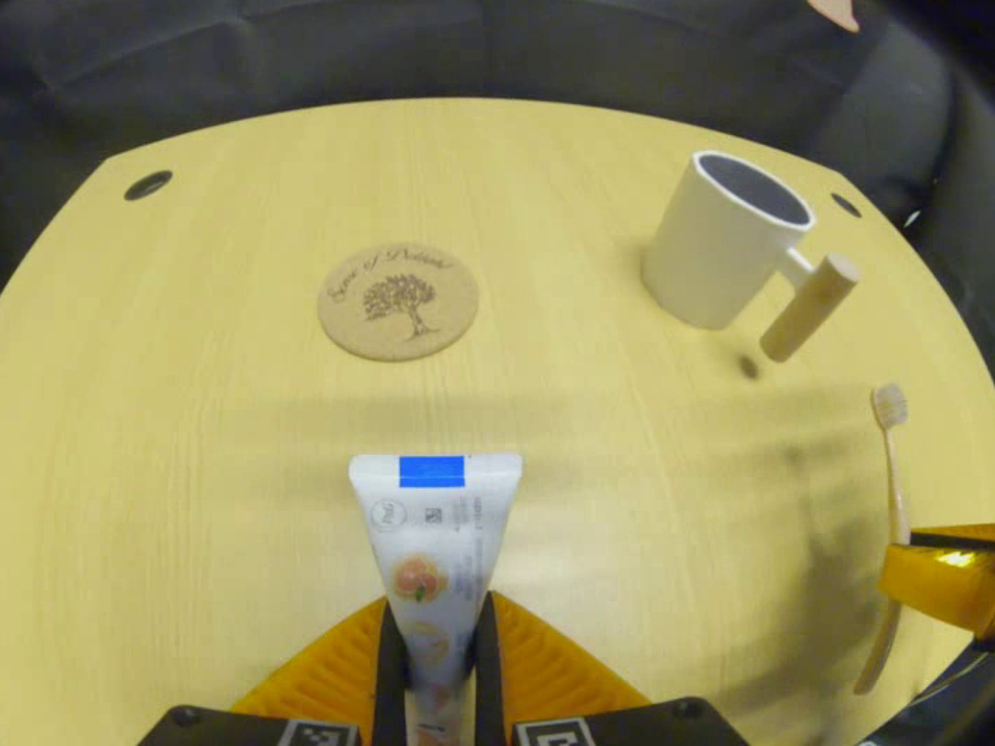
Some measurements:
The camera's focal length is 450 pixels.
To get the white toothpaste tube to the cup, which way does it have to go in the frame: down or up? up
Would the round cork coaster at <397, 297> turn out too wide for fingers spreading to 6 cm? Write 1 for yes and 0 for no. 1
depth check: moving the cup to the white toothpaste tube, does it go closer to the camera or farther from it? closer
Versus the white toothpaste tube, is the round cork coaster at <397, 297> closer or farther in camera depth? farther
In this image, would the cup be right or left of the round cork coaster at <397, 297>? right
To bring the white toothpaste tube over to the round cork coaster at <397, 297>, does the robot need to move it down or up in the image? up
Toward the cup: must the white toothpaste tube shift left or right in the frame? right
